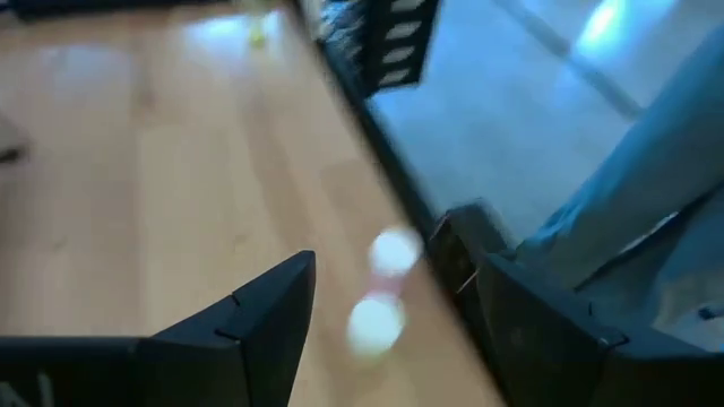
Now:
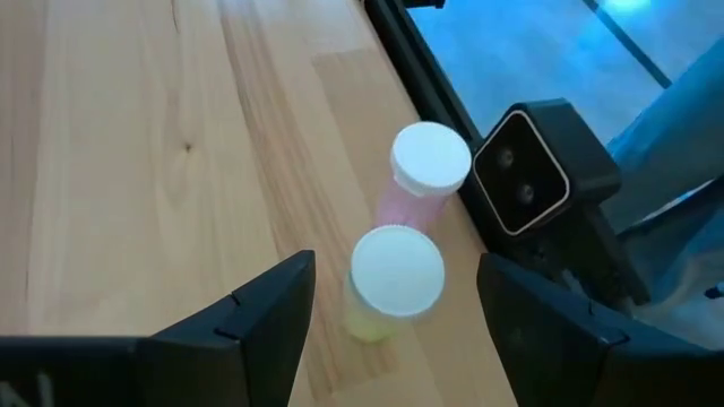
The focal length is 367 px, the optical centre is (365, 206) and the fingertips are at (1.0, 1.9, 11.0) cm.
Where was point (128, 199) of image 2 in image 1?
[205, 279]
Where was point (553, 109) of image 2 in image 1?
[469, 213]
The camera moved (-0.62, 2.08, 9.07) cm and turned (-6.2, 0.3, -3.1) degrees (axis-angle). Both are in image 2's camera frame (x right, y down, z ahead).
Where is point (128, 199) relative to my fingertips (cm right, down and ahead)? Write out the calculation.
Same point in image 1: (205, 279)
Lens distortion: small
Without the rotation = (205, 279) rotated by (6.2, -0.3, 3.1) degrees = (202, 230)
Shift in x = 202 − 128 = 74 px
Pixels from centre = 202 − 365 = -163 px
Depth = (focal length × move right − pixels from centre × move ahead) / shift = (367 × (-0.62) − (-163) × 9.07) / 74 = (-227.54 − (-1478.41)) / 74 = 1250.87 / 74 = 16.9 cm
Right of the camera = (x − centre x) × depth / focal length = (128 − 365) × 16.9 / 367 = -10.9 cm
Down from the camera = (y − centre y) × depth / focal length = (199 − 206) × 16.9 / 367 = -0.3 cm
Offset = (right, down, depth) − fingertips = (-10.9, -0.3, 16.9) − (1.0, 1.9, 11.0) = (-11.9, -2.2, 5.9) cm
Would the fingertips close on that exact spot? no
